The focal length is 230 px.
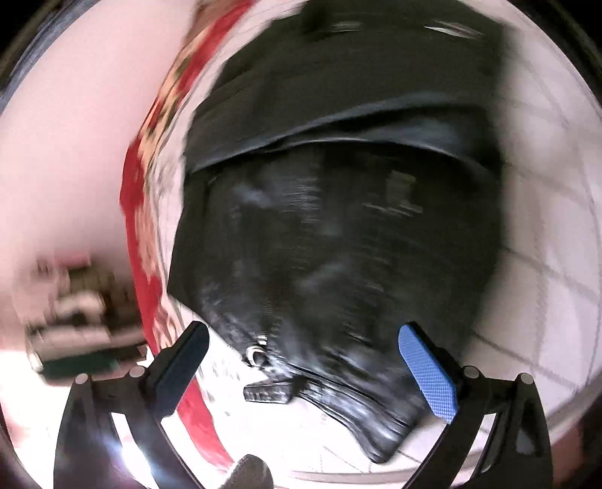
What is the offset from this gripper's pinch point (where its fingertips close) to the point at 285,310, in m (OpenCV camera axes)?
(-0.017, 0.017, 0.078)

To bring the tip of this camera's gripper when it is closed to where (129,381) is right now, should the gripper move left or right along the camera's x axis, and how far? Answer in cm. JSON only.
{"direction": "left", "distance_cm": 6.0}

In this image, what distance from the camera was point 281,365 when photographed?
205 mm

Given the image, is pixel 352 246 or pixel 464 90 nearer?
pixel 464 90

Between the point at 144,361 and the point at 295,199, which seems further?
the point at 144,361

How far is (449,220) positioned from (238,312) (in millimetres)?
229

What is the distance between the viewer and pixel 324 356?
180mm

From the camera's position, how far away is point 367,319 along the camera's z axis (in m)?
0.163

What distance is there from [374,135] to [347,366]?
18.1 cm

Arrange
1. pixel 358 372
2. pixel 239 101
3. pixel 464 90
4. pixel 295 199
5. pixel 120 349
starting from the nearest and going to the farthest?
1. pixel 464 90
2. pixel 358 372
3. pixel 295 199
4. pixel 239 101
5. pixel 120 349

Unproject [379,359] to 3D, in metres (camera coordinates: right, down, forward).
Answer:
(0.058, 0.080, 0.154)

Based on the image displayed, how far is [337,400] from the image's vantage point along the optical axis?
17.4 cm

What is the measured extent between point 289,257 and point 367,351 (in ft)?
0.340

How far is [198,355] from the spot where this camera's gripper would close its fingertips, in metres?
0.064

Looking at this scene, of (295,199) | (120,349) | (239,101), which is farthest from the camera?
(120,349)

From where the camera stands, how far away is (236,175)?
0.260m

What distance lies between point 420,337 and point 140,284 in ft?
2.483

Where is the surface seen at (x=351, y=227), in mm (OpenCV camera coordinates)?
(37, -21, 174)

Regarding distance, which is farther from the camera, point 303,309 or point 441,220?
point 303,309

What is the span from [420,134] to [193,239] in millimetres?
319

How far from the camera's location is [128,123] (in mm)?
763

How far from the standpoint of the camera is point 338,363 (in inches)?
6.80

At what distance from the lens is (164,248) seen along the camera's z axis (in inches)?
17.00

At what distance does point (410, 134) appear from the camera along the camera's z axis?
12.8 centimetres

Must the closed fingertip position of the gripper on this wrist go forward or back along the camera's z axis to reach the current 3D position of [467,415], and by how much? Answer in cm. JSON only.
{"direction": "back", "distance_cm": 8.9}

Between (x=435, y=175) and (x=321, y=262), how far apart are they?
11.4 centimetres

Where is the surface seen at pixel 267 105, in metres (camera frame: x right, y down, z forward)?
(-0.040, -0.167, 0.215)
